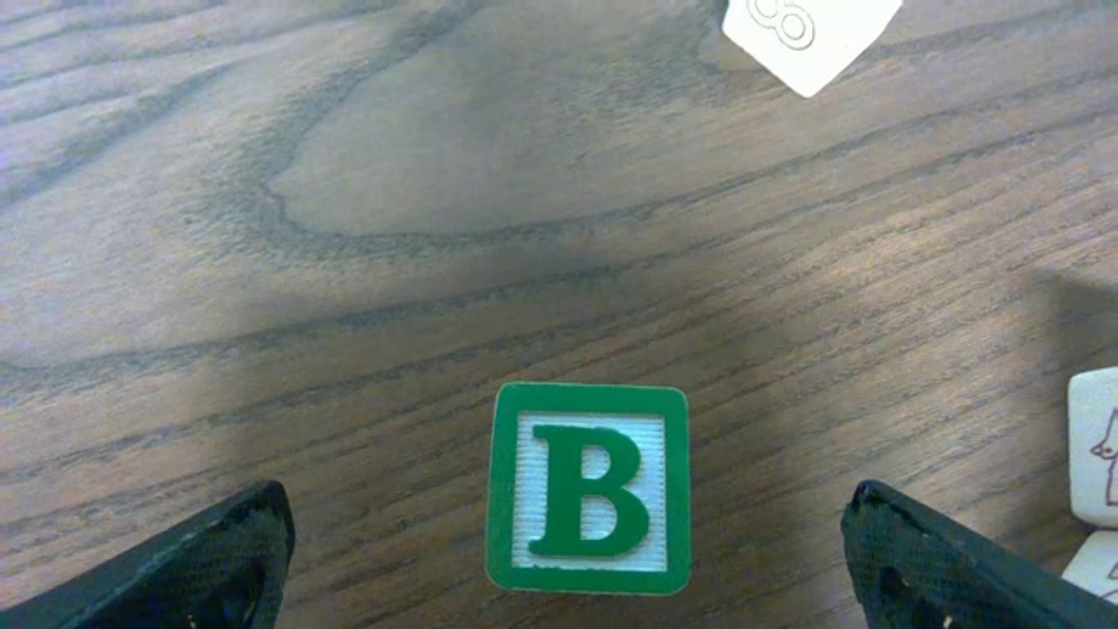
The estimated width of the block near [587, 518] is 3.0 cm.
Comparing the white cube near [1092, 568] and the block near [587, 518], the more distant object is the white cube.
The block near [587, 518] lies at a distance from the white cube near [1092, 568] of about 9.9 cm.
